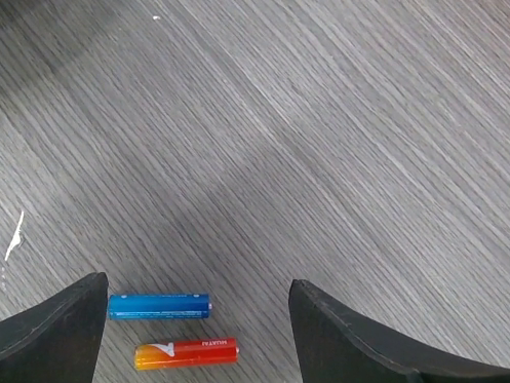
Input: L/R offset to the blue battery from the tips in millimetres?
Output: left 31
